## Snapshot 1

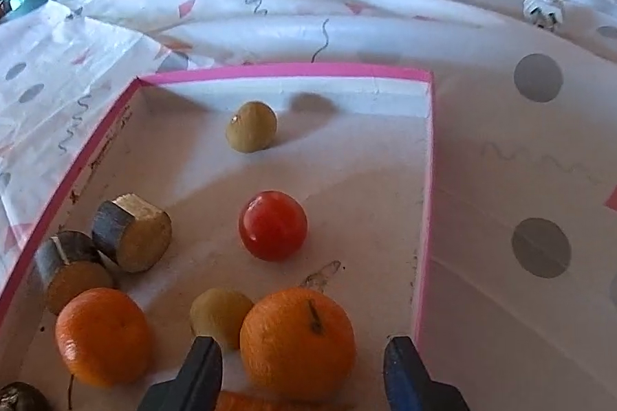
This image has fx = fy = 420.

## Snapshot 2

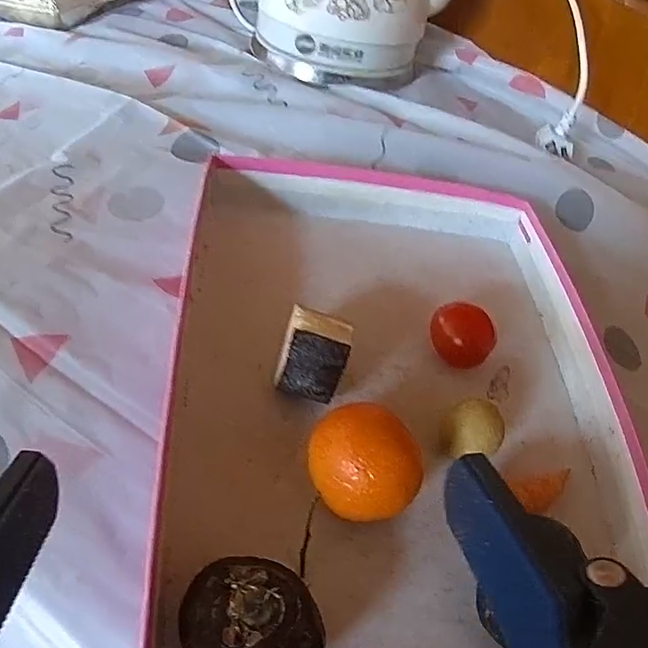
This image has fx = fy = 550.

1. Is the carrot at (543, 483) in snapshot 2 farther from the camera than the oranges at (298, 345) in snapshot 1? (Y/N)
Y
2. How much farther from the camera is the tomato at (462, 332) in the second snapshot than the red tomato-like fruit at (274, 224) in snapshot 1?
2.0 in
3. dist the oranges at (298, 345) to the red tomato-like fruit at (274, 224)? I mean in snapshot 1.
about 2.3 in
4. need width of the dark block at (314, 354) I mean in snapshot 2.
about 1.0 in
